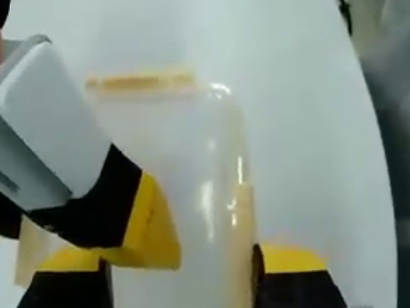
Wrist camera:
Measured from the camera, the closer of the spot at pixel (176, 213) and the spot at pixel (30, 303) is the spot at pixel (30, 303).
The spot at pixel (368, 53) sits two hundred fourteen millimetres from the camera.
The depth of the spot at pixel (155, 111) is two hundred twenty-six millimetres.
From where the picture was taken, the spot at pixel (330, 38) is about two hundred twenty-six millimetres away.
Seen from the camera, of the spot at pixel (225, 263) and the spot at pixel (39, 94) the further one is the spot at pixel (225, 263).
The estimated distance from the spot at pixel (225, 263) to the spot at pixel (155, 111) is one hundred twenty-four millimetres.
The direct distance between the spot at pixel (30, 303) and the spot at pixel (176, 213) works out to one hundred forty millimetres.
